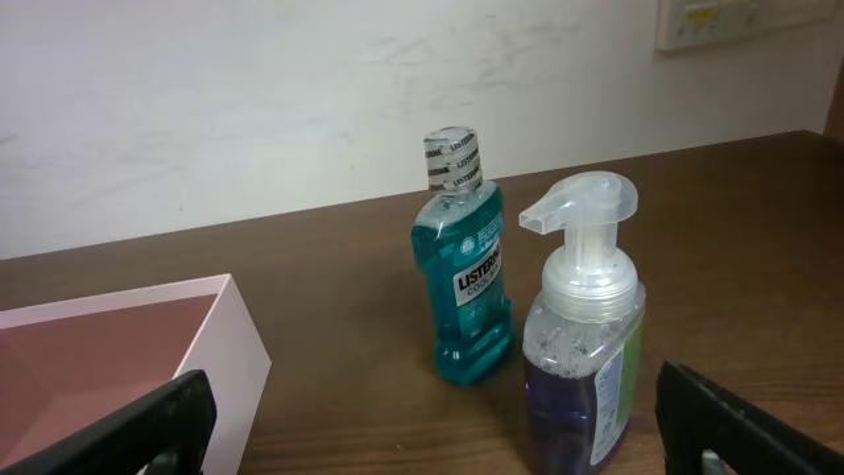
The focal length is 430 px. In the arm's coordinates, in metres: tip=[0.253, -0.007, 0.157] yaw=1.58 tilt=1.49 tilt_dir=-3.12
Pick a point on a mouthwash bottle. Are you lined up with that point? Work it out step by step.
Mouthwash bottle: pixel (455, 236)
Spot straight below the gripper: below the picture
Gap right in the picture ≈ 0.013 m
Gap up in the picture ≈ 0.154 m
Picture right, in the arm's axes = (cos(yaw), sin(yaw)) = (cos(1.58), sin(1.58)) = (-0.009, 1.000)
Picture up, in the arm's axes = (-sin(yaw), cos(yaw)) = (-1.000, -0.009)
Move = gap right × picture right + gap up × picture up = 0.013 × (-0.009, 1.000) + 0.154 × (-1.000, -0.009) = (-0.154, 0.012) m
Goal = tip + move = (0.253, -0.007) + (-0.154, 0.012) = (0.099, 0.005) m
Distance to move = √((-0.154)² + 0.012²) = 0.154 m
Lined up (within 0.02 m)? 0.154 ≥ 0.02, so no
